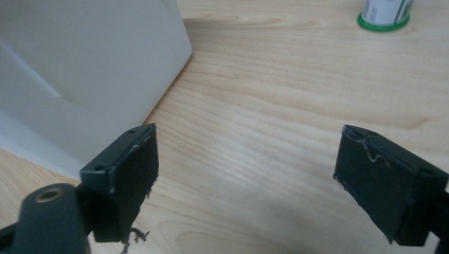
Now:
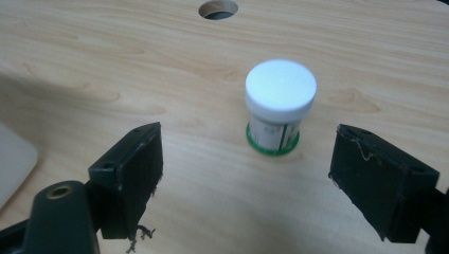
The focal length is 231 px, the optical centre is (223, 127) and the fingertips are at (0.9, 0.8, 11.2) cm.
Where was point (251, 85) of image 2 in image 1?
out of view
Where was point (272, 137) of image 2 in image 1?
[392, 4]
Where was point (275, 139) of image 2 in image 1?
[394, 8]
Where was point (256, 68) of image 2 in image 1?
out of view
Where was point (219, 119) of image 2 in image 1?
[330, 18]
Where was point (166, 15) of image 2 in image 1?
out of view
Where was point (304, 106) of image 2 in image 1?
out of view
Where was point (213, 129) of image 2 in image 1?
[326, 24]
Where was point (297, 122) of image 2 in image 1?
out of view
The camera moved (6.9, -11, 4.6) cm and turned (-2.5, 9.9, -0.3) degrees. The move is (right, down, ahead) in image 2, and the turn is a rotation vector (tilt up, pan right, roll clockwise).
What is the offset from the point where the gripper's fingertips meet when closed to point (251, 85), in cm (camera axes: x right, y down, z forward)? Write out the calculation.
In image 1: out of view, so can't triangulate
Depth by eye ≈ 13.2 cm
Right of the camera = (x - centre x) * depth / focal length = (251 - 223) * 13.2 / 231 = 1.6 cm
Down from the camera = (y - centre y) * depth / focal length = (85 - 127) * 13.2 / 231 = -2.4 cm
From the fingertips = (right, down, depth) - fingertips = (1.6, -2.4, 13.2) - (0.9, 0.8, 11.2) = (0.7, -3.2, 2.0) cm
Between the fingers? no
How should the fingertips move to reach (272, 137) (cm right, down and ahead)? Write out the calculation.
In image 1: (392, 4)
Lens distortion: small
Without the rotation = (392, 4) rotated by (2.5, -9.9, 0.3) degrees = (341, 5)
Shift in y = 5 - 137 = -132 px
Pixels from centre = 5 - 127 = -122 px
Depth = (focal length * move down - pixels from centre * move ahead) / shift = (231 * (-11) - (-122) * 4.6) / (-132) = (-2541 - (-561.2)) / (-132) = -1979.8 / (-132) = 15.0 cm
Right of the camera = (x - centre x) * depth / focal length = (272 - 223) * 15.0 / 231 = 3.2 cm
Down from the camera = (y - centre y) * depth / focal length = (137 - 127) * 15.0 / 231 = 0.6 cm
From the fingertips = (right, down, depth) - fingertips = (3.2, 0.6, 15.0) - (0.9, 0.8, 11.2) = (2.3, -0.2, 3.8) cm
Between the fingers? no
